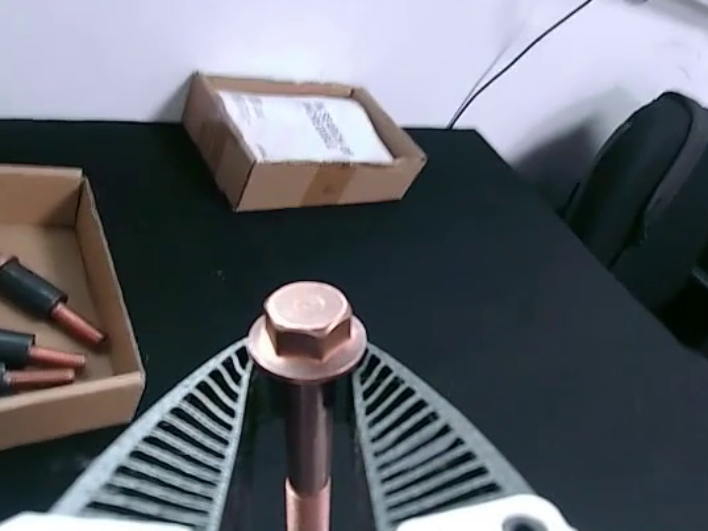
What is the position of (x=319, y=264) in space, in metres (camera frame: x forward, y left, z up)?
(0.521, 0.030, 0.001)

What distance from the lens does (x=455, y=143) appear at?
0.840 metres

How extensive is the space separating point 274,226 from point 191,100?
5.83 inches

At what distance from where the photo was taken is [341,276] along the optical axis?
0.522 m

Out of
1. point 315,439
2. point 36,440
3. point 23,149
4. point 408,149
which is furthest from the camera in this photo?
point 408,149

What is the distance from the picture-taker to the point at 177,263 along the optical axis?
44.8 cm

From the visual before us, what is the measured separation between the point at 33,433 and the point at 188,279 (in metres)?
0.158

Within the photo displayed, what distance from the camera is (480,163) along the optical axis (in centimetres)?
83.2

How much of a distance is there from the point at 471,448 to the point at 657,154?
0.943m

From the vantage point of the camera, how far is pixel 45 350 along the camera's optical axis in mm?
344

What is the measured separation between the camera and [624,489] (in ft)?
1.633

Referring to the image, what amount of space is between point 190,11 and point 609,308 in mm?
555

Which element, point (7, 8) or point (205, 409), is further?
point (7, 8)

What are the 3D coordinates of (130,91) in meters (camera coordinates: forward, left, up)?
(0.531, 0.197, 0.154)

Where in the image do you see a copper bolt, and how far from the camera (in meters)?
(304, 429), 0.122 meters

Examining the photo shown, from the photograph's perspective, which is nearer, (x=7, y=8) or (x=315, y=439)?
(x=315, y=439)

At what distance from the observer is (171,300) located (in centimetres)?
42.2

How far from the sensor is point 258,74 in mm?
595
